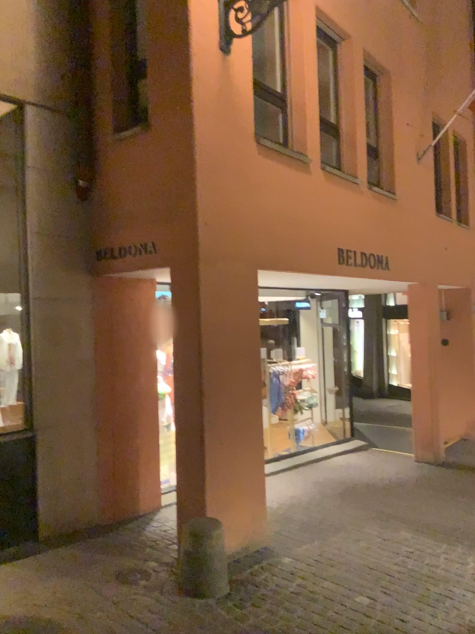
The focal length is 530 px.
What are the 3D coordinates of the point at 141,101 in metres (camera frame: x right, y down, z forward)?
(-0.74, -1.62, 4.11)

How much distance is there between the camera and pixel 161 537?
13.4ft

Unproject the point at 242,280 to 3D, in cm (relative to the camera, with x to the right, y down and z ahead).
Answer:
(5, -24, 420)

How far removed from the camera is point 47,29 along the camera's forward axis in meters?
4.14

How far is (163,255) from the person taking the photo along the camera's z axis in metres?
3.77

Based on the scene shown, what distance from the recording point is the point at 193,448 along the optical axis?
12.1 feet

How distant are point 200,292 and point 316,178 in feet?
6.36

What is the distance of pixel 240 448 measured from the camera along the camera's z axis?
4062 mm

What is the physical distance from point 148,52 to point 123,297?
2.01 m

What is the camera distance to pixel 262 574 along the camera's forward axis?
3559 millimetres

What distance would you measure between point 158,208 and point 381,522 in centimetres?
326

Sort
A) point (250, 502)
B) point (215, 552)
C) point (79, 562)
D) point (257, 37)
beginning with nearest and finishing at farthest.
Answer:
1. point (215, 552)
2. point (79, 562)
3. point (250, 502)
4. point (257, 37)

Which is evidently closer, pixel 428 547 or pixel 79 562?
pixel 79 562

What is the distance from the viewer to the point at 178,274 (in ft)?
12.3

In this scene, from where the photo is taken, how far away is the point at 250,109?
4340 mm

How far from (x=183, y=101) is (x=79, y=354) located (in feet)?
7.09

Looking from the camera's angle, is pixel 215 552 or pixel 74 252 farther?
pixel 74 252

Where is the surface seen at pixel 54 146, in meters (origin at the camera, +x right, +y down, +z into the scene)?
(-1.45, -1.30, 4.20)

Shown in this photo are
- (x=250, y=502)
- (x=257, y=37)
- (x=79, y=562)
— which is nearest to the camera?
(x=79, y=562)

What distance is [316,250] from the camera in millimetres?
4863

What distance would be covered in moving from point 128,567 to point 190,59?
3.55 m

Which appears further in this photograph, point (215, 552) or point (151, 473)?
point (151, 473)

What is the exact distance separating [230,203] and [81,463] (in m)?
2.45
